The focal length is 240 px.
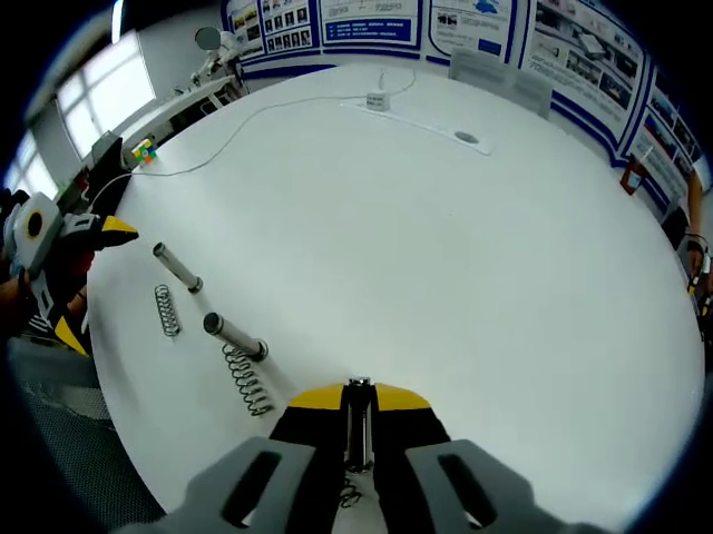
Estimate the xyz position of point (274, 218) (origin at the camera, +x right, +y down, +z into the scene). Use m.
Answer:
(-0.082, -0.054, 0.210)

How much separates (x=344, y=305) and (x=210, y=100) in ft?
7.617

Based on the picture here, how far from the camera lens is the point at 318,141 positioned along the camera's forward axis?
289 mm

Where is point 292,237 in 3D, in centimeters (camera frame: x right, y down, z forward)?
(-5.9, -3.2, 19.7)

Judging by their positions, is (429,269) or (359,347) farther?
(429,269)

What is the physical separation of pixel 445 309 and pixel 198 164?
41.6cm

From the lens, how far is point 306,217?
209 millimetres

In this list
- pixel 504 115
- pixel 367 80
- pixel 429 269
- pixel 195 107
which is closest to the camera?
pixel 429 269

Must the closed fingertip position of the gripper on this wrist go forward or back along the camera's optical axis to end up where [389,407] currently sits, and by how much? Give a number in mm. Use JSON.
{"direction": "back", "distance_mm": 46}

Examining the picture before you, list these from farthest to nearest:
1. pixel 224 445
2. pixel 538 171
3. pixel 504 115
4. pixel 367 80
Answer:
pixel 367 80 → pixel 504 115 → pixel 538 171 → pixel 224 445

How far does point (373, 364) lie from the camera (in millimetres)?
142

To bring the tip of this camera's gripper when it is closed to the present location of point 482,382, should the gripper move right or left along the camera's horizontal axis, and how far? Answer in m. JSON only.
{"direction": "right", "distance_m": 0.079}

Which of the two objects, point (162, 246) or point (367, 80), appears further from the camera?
point (367, 80)

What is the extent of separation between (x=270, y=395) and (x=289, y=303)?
68 mm

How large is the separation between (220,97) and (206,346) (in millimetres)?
2436

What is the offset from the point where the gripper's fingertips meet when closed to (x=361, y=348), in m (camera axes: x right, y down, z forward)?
(-0.003, -0.014, 0.022)

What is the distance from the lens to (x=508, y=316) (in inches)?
6.08

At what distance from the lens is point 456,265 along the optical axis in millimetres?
179

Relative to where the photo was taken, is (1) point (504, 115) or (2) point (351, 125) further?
(1) point (504, 115)

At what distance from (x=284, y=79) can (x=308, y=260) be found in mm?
3691

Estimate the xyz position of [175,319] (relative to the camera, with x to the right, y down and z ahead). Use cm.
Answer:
(-15.7, 3.8, 15.2)

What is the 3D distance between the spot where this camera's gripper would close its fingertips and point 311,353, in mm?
43

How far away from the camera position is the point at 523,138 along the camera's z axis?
337mm

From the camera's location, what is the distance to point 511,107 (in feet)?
1.579

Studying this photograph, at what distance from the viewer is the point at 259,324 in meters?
0.157

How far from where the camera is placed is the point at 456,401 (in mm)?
127

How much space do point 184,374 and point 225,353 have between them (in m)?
0.048
